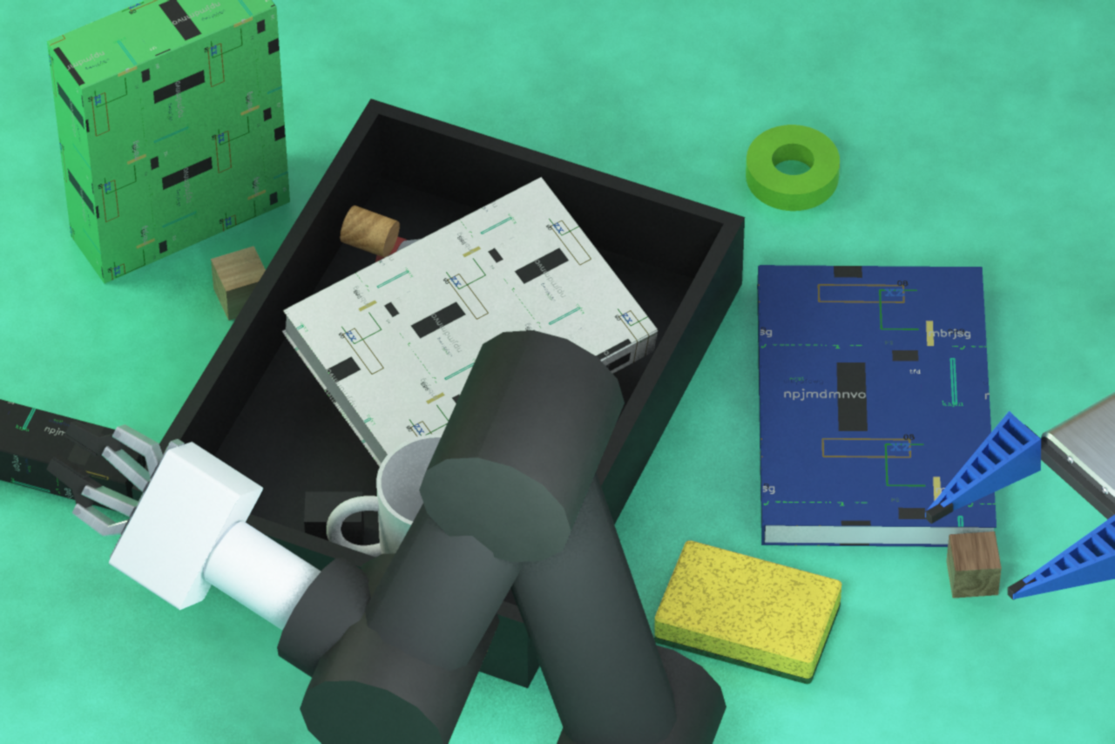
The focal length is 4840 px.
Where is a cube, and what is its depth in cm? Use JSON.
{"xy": [236, 279], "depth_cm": 354.7}
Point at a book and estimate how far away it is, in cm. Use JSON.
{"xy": [455, 301], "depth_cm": 348.1}
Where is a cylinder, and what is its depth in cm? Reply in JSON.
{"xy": [369, 231], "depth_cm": 353.4}
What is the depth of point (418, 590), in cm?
301.7
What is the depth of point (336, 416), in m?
3.504
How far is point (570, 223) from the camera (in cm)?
352.3
